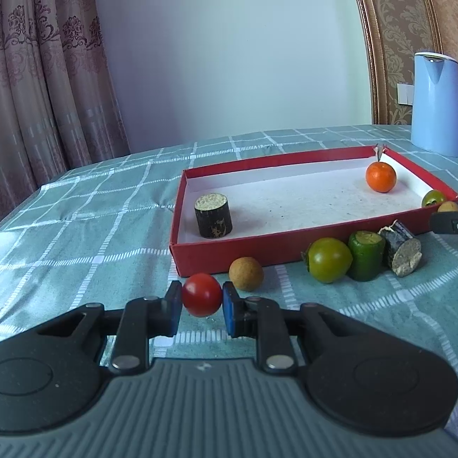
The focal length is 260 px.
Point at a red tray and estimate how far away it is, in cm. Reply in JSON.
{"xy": [246, 247], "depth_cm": 20.0}
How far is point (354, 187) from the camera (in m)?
0.309
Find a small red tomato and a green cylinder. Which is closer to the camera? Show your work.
Small red tomato: at (201, 294), depth ≈ 14.0 cm
Green cylinder: at (365, 250), depth ≈ 17.2 cm
Comparison: 14.0 < 17.2
Closer to the camera: small red tomato
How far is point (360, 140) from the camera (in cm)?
49.5
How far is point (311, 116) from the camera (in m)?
1.058
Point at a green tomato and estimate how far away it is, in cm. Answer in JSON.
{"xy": [329, 260], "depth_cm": 17.5}
